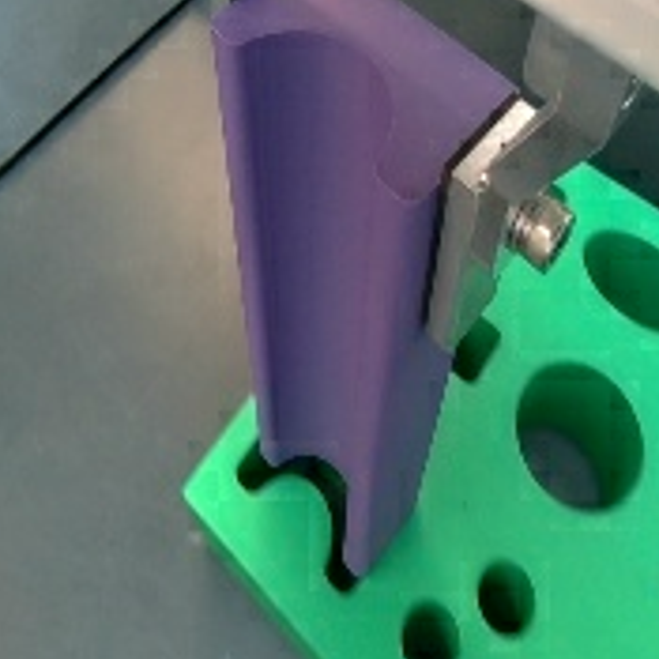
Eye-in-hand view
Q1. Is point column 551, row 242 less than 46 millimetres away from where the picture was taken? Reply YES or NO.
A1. NO

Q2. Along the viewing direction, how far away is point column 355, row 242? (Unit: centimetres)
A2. 14.6 centimetres

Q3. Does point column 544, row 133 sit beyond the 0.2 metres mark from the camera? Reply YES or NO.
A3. NO

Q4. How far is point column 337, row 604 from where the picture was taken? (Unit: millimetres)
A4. 223 millimetres

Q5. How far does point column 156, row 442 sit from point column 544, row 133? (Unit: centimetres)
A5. 25.1 centimetres

